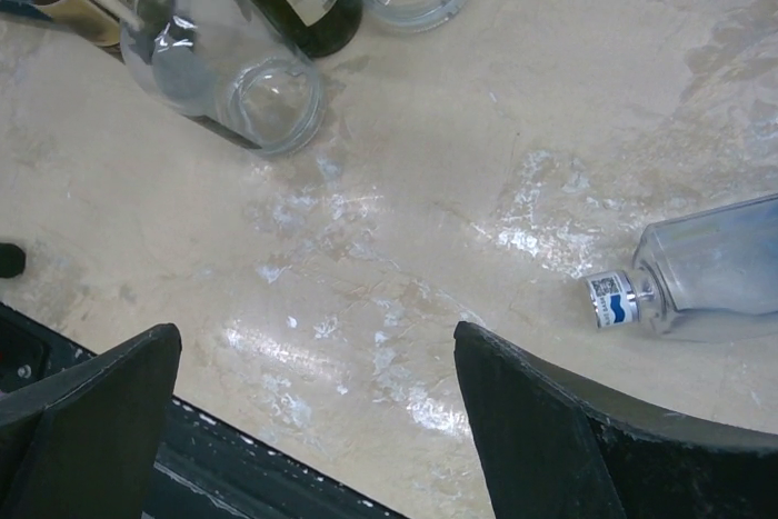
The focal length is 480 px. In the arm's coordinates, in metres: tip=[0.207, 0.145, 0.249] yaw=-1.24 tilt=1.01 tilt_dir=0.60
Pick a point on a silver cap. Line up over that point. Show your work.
Silver cap: pixel (608, 283)
Going straight down, the gripper lands at: (437, 349)
Error right in the picture ≈ 0.107 m
Error up in the picture ≈ 0.037 m
Picture right, in the arm's axes = (cos(yaw), sin(yaw)) = (cos(-1.24), sin(-1.24)) = (0.325, -0.946)
Picture up, in the arm's axes = (-sin(yaw), cos(yaw)) = (0.946, 0.325)
Move = error right × picture right + error up × picture up = 0.107 × (0.325, -0.946) + 0.037 × (0.946, 0.325) = (0.070, -0.089) m
Goal = tip + move = (0.207, 0.145) + (0.070, -0.089) = (0.277, 0.056) m
Length of the move = √(0.070² + (-0.089)²) = 0.113 m
Lined up before the move (within 0.02 m)? 0.113 ≥ 0.02, so no
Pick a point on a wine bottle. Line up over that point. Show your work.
Wine bottle: pixel (317, 22)
Going straight down, the gripper lands at: (437, 349)
Error right in the picture ≈ -0.068 m
Error up in the picture ≈ 0.243 m
Picture right, in the arm's axes = (cos(yaw), sin(yaw)) = (cos(-1.24), sin(-1.24)) = (0.325, -0.946)
Picture up, in the arm's axes = (-sin(yaw), cos(yaw)) = (0.946, 0.325)
Move = error right × picture right + error up × picture up = -0.068 × (0.325, -0.946) + 0.243 × (0.946, 0.325) = (0.208, 0.143) m
Goal = tip + move = (0.207, 0.145) + (0.208, 0.143) = (0.415, 0.288) m
Length of the move = √(0.208² + 0.143²) = 0.252 m
Lined up before the move (within 0.02 m)? 0.252 ≥ 0.02, so no
